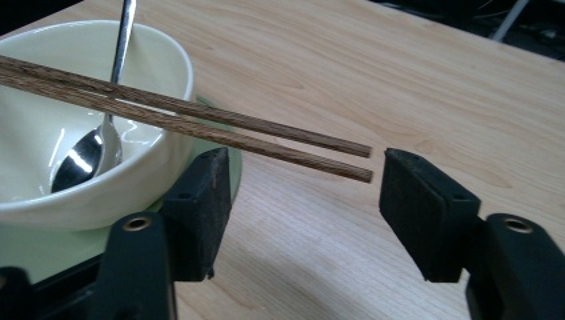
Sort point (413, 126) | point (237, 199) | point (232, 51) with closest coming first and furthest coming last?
point (237, 199), point (413, 126), point (232, 51)

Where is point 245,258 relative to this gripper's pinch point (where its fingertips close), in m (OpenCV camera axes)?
(-0.029, 0.047, 0.045)

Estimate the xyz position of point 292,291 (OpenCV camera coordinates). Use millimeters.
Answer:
(5, 68, 148)

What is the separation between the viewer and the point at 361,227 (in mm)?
170

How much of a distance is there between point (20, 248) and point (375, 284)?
189 mm

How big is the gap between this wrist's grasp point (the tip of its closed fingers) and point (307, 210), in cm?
6.8

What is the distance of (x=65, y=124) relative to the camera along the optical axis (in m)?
0.183

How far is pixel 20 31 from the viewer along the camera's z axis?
0.913ft

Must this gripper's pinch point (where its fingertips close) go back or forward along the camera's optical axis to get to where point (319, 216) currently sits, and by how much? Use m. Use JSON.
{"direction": "forward", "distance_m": 0.061}

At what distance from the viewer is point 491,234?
2.60 inches

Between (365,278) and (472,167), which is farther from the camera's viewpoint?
(472,167)

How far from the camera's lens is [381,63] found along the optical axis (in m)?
0.263

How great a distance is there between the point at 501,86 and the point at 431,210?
0.795ft

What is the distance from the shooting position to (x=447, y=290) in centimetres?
15.0

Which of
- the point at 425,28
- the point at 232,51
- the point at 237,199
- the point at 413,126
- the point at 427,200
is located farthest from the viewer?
the point at 425,28

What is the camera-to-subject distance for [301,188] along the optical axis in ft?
0.604

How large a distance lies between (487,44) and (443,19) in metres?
1.411

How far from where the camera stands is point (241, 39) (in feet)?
0.922

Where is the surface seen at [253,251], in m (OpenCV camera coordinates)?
(-0.016, 0.051, 0.160)

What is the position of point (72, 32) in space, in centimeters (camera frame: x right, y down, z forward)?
(-12.1, -7.3, 16.5)

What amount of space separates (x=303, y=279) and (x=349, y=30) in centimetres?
24.9

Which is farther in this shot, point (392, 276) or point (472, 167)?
point (472, 167)

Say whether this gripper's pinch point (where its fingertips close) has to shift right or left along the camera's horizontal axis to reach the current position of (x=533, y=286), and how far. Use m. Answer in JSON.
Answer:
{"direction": "right", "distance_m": 0.036}

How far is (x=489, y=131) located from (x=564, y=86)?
104 mm

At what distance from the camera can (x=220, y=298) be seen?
14.6 cm

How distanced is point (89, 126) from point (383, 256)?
0.199 m

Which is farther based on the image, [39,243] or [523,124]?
[523,124]
